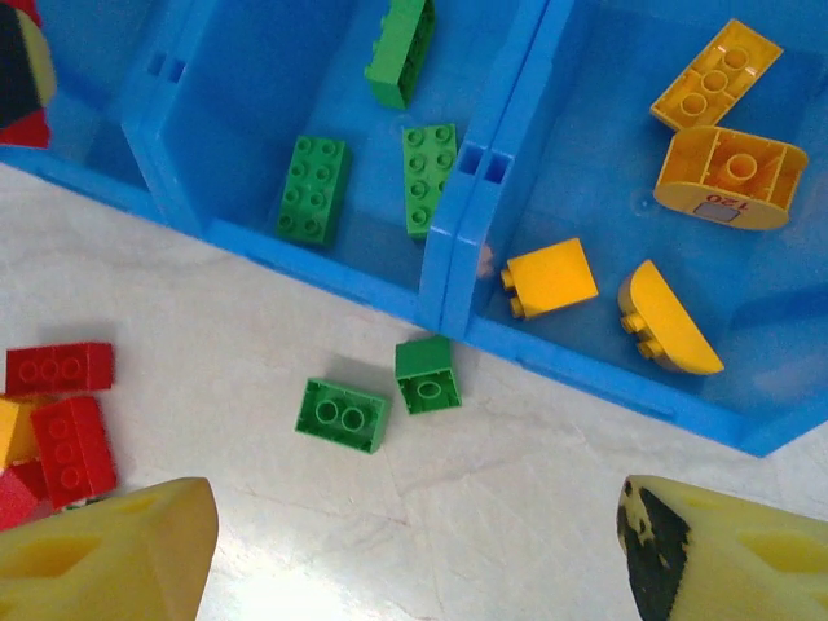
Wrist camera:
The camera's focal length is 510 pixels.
1. If y counts upward from the bottom of the image, does max(y of the green brick at x=349, y=417, y of the green lego at x=320, y=162) equal the y of the green brick at x=349, y=417?
No.
2. In image coordinates where y increases downward, which object has the smaller y value: the green lego at x=320, y=162 or the green brick at x=349, y=417?
The green lego.
